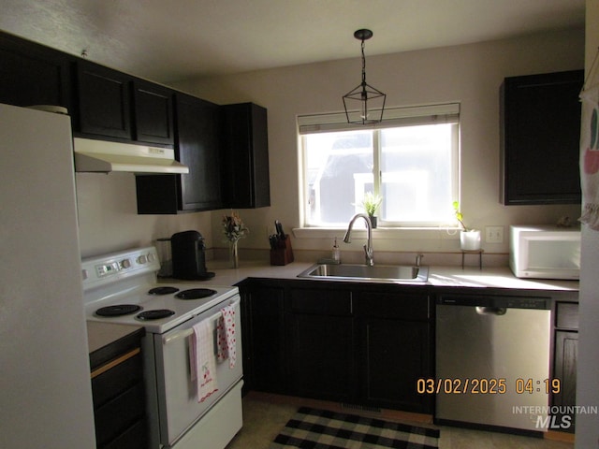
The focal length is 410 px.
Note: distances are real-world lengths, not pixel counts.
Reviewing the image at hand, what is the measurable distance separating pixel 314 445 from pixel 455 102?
7.71 ft

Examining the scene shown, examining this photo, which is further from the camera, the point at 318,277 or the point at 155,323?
the point at 318,277

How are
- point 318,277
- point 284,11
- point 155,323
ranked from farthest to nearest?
point 318,277
point 284,11
point 155,323

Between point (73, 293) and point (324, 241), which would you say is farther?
point (324, 241)

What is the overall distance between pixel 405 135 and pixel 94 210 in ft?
7.03

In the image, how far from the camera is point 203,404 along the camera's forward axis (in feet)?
6.63

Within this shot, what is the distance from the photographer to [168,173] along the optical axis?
2.34m

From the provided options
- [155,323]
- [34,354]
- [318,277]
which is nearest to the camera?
[34,354]

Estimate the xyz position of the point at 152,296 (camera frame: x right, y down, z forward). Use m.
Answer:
(-0.84, 0.41, 2.32)

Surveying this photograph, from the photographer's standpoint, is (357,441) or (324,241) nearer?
(357,441)

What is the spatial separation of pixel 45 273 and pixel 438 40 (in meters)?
2.59

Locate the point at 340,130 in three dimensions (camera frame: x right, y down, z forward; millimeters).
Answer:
(305, -706, 3068)

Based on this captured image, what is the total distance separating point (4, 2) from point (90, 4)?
0.36 meters

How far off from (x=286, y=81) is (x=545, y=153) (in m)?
1.84

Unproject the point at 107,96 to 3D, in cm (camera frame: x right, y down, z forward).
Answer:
(-95, -63, 203)

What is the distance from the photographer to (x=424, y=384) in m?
2.40

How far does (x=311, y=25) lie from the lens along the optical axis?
2.35 meters

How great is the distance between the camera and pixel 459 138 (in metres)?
2.85

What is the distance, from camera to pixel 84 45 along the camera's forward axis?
7.91ft

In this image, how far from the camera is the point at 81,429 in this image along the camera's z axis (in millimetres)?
1204

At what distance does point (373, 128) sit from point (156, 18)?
160 cm

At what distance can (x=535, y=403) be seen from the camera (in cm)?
223

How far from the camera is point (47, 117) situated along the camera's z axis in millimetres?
1103
